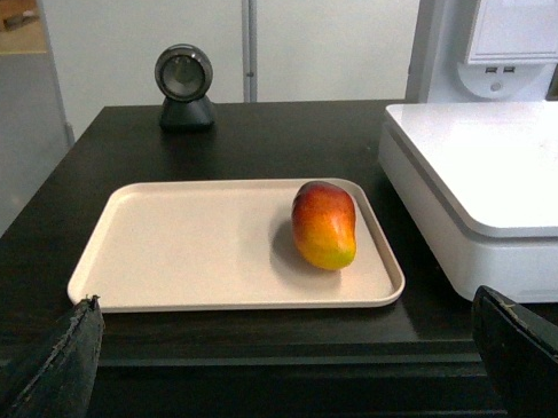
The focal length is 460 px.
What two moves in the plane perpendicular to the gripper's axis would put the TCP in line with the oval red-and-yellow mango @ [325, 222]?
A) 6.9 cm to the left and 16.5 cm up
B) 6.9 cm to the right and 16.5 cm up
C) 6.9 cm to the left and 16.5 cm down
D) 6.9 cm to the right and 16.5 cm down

D

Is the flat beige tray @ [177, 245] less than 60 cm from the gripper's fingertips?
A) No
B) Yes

B

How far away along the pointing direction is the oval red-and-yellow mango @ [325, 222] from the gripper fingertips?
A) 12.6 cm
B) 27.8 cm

B

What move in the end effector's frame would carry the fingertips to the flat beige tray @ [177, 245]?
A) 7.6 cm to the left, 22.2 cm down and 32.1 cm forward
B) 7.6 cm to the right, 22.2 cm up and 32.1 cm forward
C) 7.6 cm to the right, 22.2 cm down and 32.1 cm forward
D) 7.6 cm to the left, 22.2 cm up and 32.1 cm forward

A

